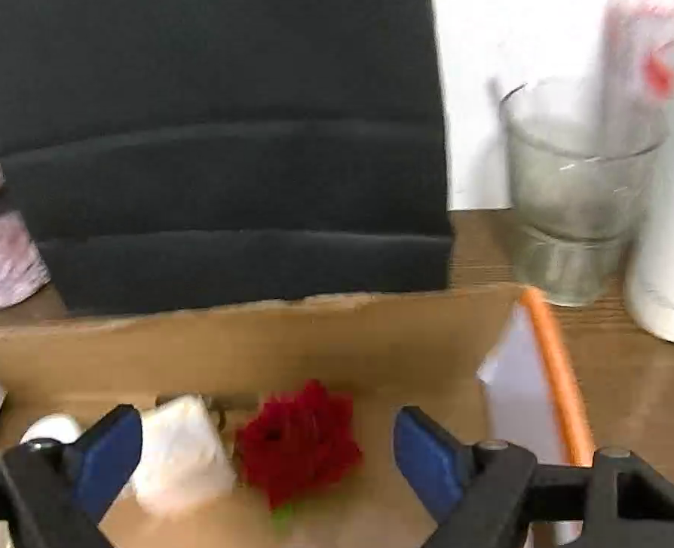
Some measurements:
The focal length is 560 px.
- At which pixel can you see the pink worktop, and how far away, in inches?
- I can't tell, because I don't see any pink worktop.
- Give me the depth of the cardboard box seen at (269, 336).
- 9.5 inches.
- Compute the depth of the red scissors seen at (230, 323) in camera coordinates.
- I can't find the red scissors in this picture.
